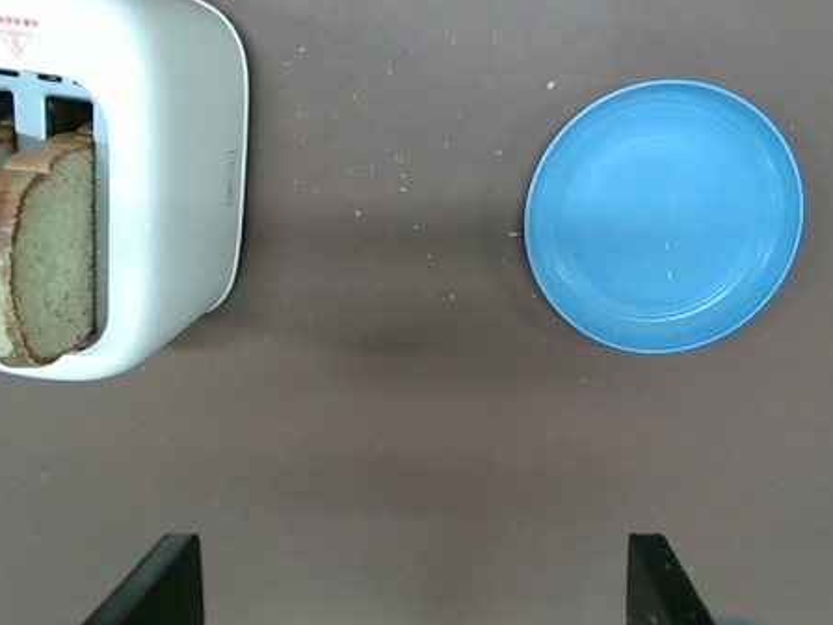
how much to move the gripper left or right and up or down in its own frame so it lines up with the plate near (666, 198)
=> right: 159 millimeters, then up: 87 millimeters
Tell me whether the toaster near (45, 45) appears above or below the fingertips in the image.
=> above
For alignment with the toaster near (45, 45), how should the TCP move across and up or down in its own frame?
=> left: 199 millimeters, then up: 160 millimeters
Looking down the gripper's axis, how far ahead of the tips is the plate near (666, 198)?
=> ~374 millimeters
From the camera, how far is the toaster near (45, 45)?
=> ~357 millimeters
